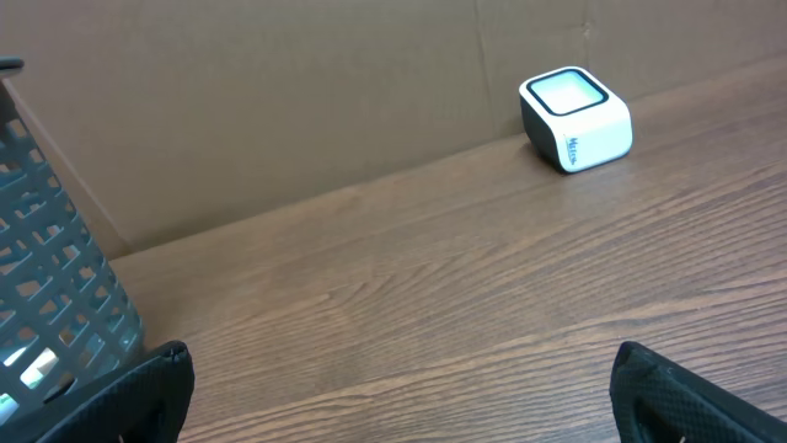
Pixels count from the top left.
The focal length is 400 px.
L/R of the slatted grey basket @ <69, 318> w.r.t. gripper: left
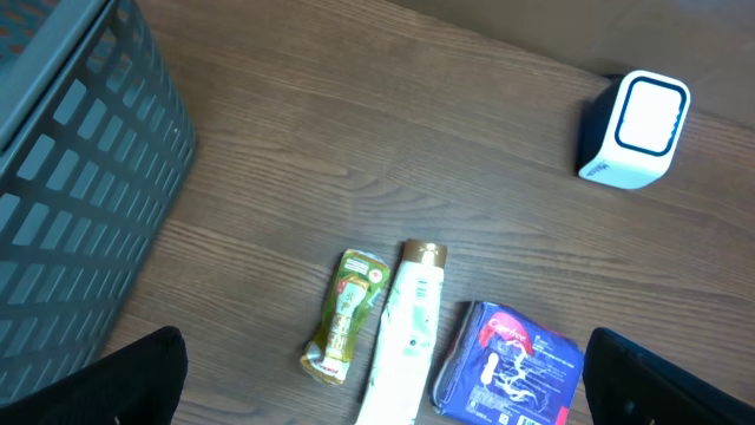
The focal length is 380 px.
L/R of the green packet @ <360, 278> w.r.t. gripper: left
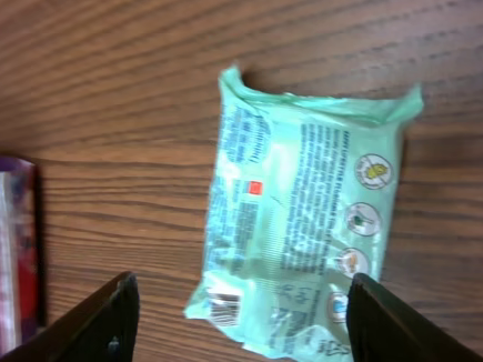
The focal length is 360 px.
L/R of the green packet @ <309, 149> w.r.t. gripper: right
